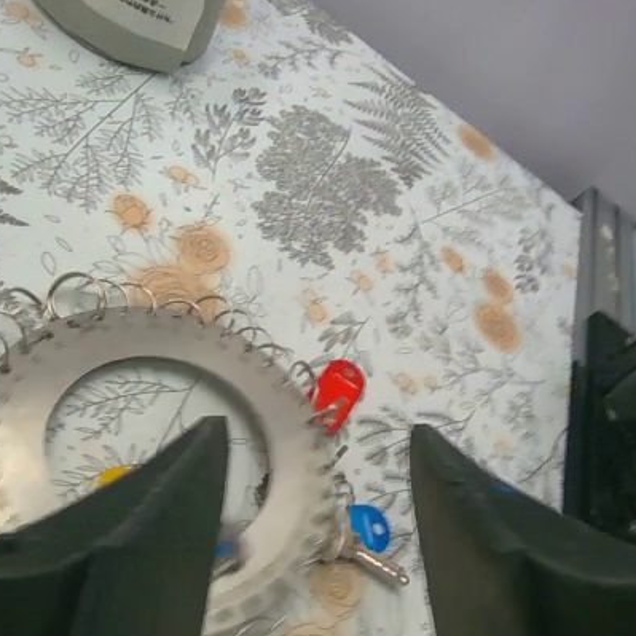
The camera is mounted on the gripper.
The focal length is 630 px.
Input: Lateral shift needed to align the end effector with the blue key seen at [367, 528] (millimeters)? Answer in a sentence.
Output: The lateral shift required before the jaws line up with the blue key seen at [367, 528] is 21 mm to the right.
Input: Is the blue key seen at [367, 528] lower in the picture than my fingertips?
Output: Yes.
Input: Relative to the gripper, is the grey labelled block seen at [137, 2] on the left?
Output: Yes
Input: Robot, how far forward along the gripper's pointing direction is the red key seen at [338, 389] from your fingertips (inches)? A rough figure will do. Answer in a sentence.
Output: Along the tool axis, the red key seen at [338, 389] sits beyond the tool tip by 4 in.
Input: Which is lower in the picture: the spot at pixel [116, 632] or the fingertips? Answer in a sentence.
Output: The spot at pixel [116, 632] is lower in the picture.
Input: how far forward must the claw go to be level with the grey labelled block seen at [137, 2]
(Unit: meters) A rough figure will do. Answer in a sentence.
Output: The along-axis distance from the fingertips to the grey labelled block seen at [137, 2] works out to 0.28 m.
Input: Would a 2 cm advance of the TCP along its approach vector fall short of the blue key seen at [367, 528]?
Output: Yes
